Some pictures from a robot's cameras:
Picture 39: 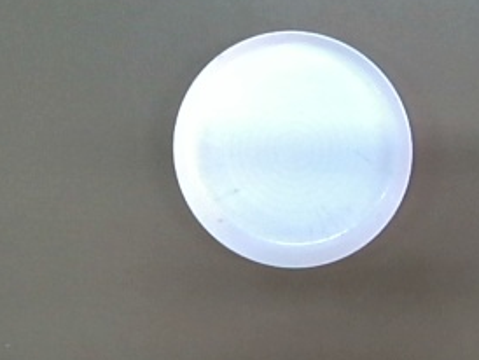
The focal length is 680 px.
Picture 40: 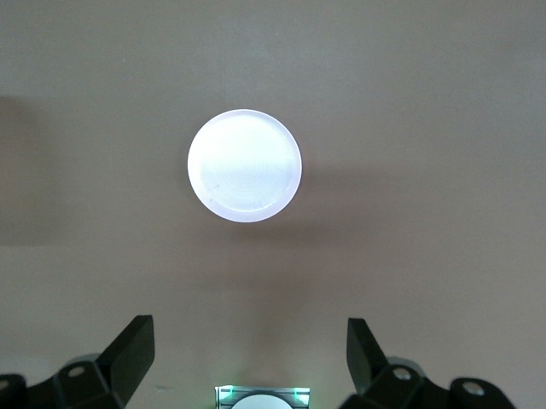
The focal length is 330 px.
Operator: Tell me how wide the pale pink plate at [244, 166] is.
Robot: 18.7 cm.
